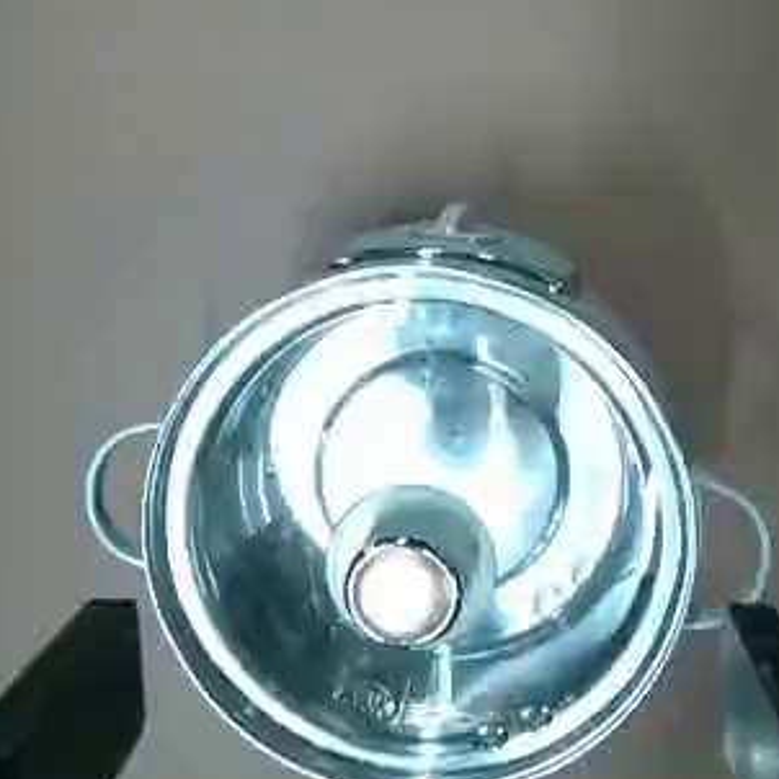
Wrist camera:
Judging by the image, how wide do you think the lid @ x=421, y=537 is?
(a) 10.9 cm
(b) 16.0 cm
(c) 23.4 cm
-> c
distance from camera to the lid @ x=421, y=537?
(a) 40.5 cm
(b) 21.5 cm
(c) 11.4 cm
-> a
